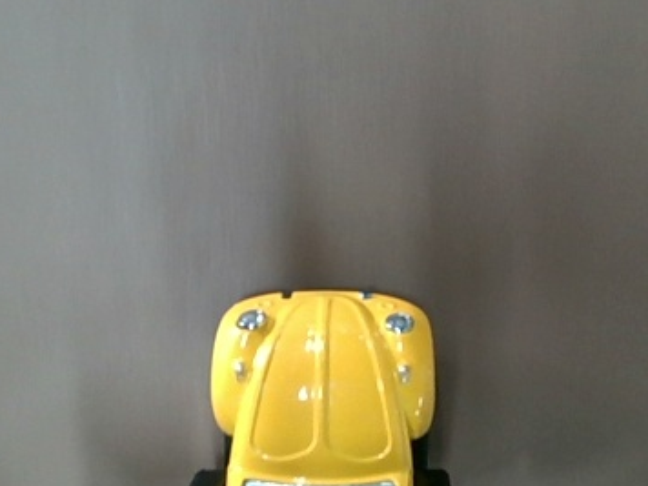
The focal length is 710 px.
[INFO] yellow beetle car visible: YES
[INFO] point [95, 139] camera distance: 6.3 in
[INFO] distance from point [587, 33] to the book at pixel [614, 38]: not visible
